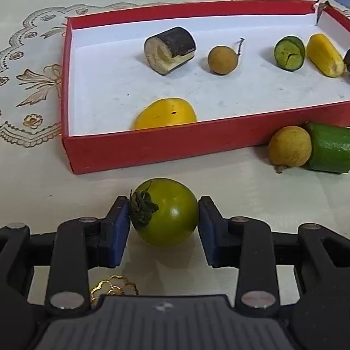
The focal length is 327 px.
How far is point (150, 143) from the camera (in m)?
0.201
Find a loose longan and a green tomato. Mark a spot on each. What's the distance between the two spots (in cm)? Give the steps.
Loose longan: pixel (289, 145), depth ≈ 20.3 cm
Green tomato: pixel (165, 211), depth ≈ 13.5 cm
Difference across the image ≈ 8.5 cm
Depth difference = 20.3 - 13.5 = 6.8 cm
Distance = sqrt(difference across the image^2 + depth difference^2) = sqrt(8.5^2 + 6.8^2) = 10.9 cm
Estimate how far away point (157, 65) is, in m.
0.291
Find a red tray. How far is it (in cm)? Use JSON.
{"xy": [166, 144], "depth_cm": 20.5}
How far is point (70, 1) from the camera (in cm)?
45.5
